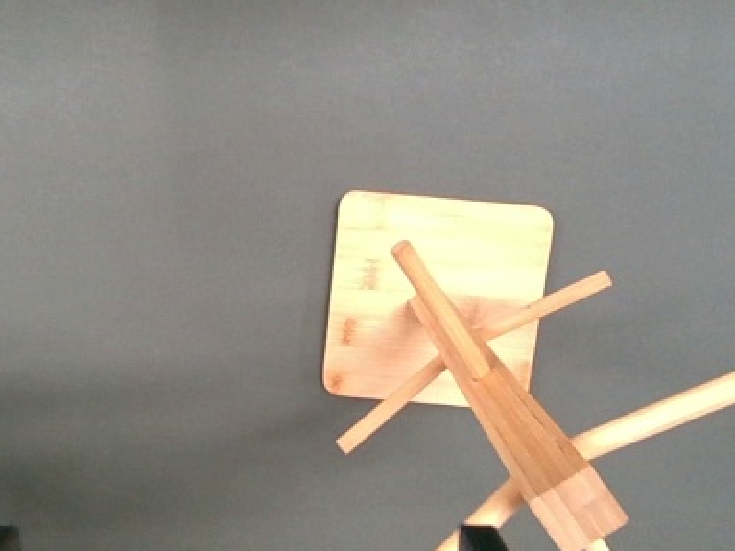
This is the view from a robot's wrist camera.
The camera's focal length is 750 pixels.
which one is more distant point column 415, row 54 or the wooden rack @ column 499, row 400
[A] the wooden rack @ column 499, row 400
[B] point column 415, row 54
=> [B] point column 415, row 54
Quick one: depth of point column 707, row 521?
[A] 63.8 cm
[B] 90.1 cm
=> [A] 63.8 cm
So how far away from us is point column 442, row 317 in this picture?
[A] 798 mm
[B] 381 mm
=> [B] 381 mm
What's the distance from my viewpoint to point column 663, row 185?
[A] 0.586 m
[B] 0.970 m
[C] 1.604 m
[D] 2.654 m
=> [A] 0.586 m
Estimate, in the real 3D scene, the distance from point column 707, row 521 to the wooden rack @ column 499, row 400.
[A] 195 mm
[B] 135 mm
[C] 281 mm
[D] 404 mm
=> [D] 404 mm
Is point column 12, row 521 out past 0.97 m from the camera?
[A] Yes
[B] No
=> [B] No
